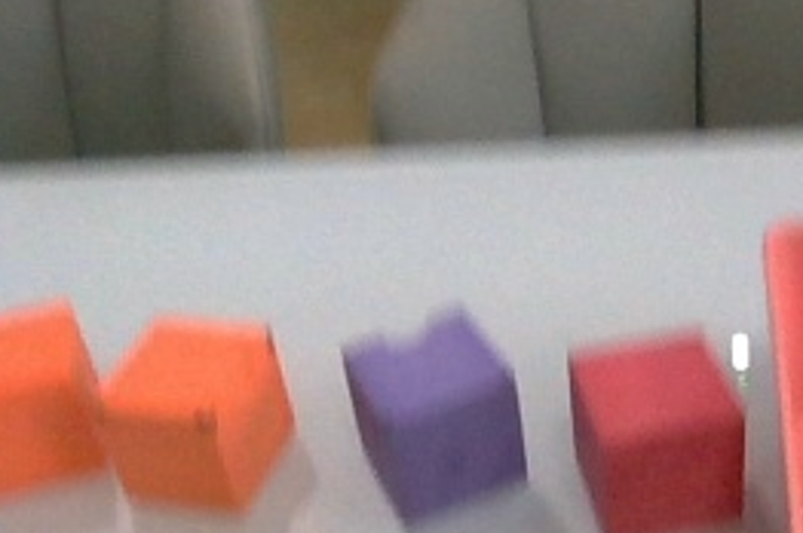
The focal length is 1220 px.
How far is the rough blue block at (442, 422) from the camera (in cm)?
53.4
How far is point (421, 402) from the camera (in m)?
0.505
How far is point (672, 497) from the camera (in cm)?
49.8
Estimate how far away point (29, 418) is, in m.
0.554
